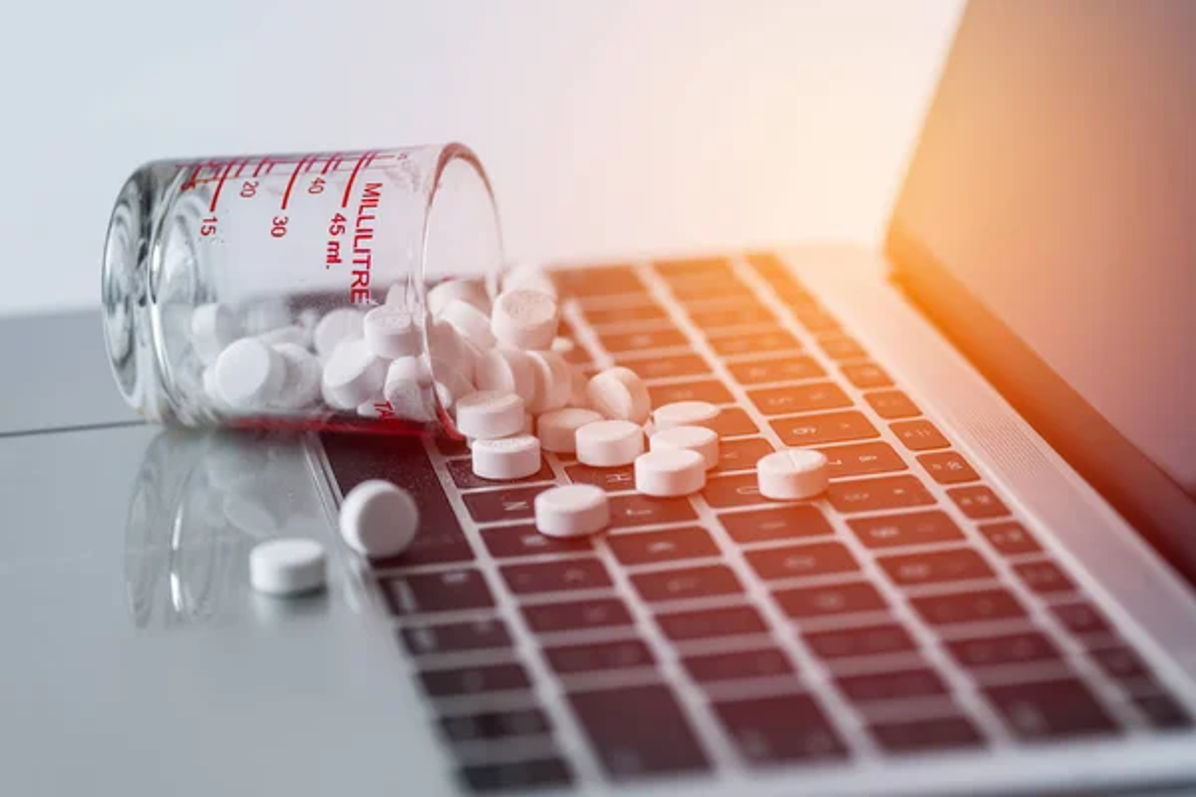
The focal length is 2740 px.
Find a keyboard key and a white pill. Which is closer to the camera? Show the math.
Keyboard key: at (1049, 710), depth ≈ 33.6 cm
White pill: at (379, 519), depth ≈ 38.2 cm
Compare the depths: 33.6 < 38.2
Answer: keyboard key
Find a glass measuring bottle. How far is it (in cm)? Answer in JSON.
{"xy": [298, 287], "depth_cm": 42.7}
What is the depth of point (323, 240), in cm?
42.7
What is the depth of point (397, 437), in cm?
43.2
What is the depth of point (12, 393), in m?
0.47
